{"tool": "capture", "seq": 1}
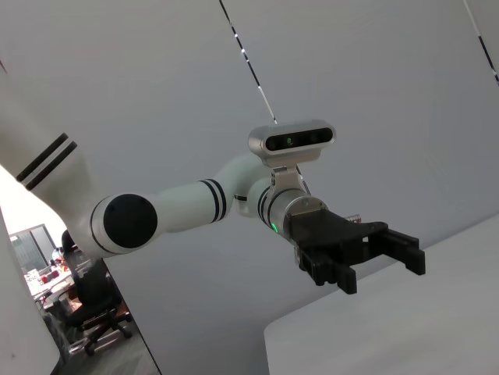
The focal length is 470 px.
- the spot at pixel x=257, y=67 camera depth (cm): 87
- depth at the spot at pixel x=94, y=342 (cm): 375
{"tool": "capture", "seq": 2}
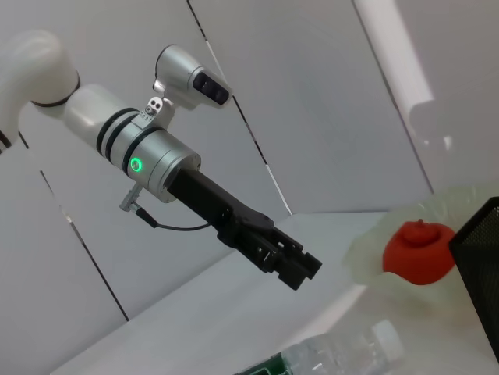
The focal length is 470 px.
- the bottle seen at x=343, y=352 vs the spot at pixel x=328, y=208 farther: spot at pixel x=328, y=208
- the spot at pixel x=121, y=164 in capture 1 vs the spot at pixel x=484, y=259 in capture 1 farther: spot at pixel x=121, y=164 in capture 1
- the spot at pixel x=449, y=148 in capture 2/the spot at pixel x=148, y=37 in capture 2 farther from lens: spot at pixel x=148, y=37 in capture 2
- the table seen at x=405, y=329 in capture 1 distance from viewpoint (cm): 66
